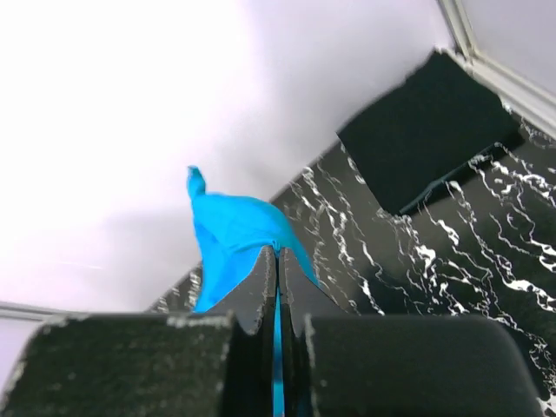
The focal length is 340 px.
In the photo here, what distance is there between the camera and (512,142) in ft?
1.821

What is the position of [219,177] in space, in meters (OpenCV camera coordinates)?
(-0.143, -0.080, 0.783)

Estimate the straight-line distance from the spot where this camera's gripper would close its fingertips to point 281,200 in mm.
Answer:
715

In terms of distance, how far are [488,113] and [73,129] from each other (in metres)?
0.711

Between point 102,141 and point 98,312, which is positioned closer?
point 102,141

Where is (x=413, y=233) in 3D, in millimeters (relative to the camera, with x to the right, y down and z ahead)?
(237, 38, 612)

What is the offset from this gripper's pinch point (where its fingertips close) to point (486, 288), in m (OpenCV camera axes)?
(0.309, 0.096, 0.357)

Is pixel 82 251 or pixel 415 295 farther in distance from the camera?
pixel 82 251

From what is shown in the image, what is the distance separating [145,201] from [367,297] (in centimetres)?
51.8

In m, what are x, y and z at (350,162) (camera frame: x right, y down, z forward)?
(0.155, -0.113, 0.763)

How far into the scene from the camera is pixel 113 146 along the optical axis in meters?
0.645

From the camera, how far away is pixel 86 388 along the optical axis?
3.0 centimetres

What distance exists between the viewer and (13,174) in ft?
2.046

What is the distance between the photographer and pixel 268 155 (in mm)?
783

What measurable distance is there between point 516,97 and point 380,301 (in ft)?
1.391

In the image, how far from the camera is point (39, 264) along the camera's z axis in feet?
2.638

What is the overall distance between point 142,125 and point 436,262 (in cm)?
57.9

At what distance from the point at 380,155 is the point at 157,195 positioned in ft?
1.600

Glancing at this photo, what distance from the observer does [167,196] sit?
776 millimetres

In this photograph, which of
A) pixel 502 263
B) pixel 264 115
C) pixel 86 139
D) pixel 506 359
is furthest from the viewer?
pixel 264 115

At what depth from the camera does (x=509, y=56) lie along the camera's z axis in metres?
0.587

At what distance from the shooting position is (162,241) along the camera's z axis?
87.8cm

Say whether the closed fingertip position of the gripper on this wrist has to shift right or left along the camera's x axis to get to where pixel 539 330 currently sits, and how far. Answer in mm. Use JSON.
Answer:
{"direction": "right", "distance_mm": 348}

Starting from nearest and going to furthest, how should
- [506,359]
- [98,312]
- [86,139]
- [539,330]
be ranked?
[506,359] → [539,330] → [86,139] → [98,312]

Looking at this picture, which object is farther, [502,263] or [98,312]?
[98,312]

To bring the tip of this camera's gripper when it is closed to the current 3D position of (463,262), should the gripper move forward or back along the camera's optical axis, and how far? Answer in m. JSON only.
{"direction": "forward", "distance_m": 0.390}

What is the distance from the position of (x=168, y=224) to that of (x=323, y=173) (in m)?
0.400
